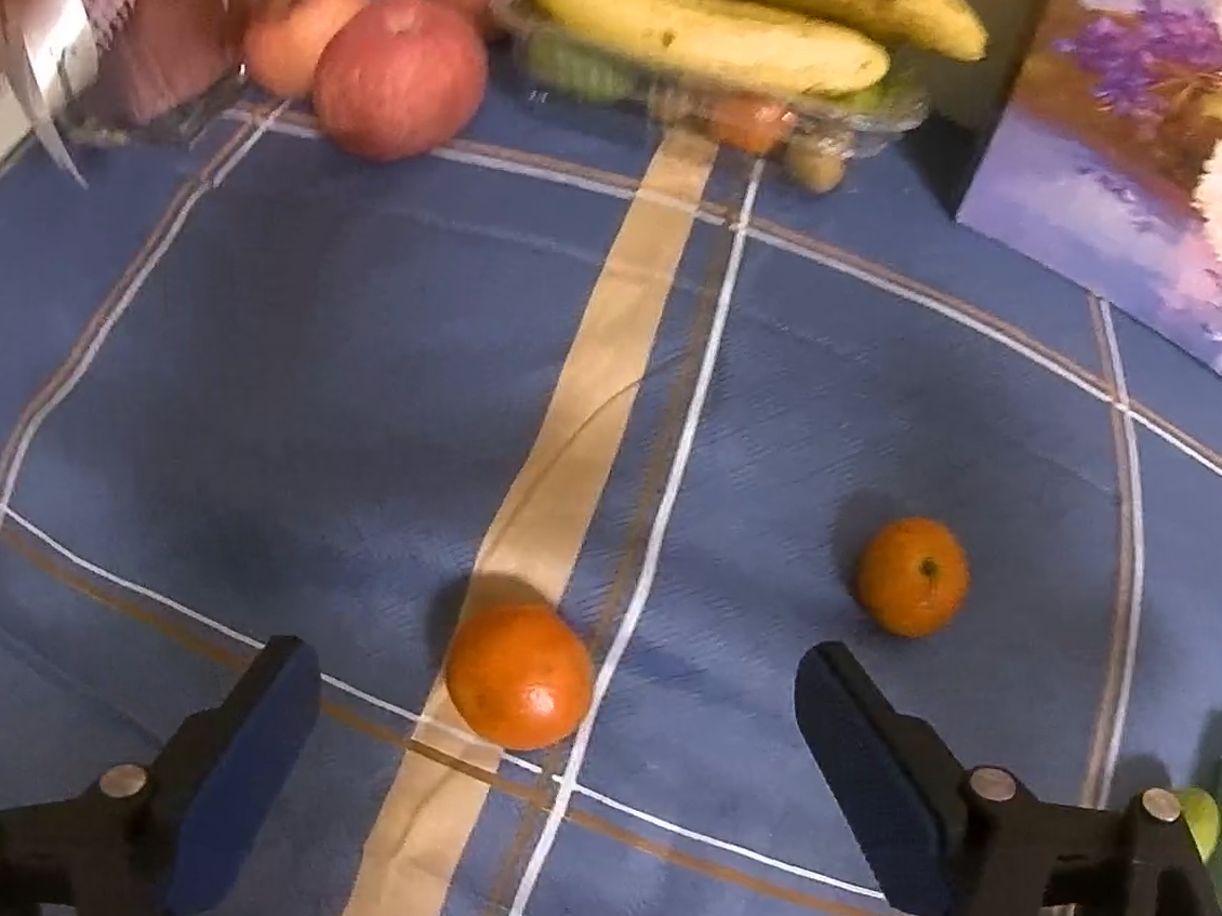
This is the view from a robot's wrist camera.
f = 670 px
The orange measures 0.037m across.
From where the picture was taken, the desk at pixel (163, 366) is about 0.220m away.
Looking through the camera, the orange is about 0.154m away.
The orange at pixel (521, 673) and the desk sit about 0.177m from each other.
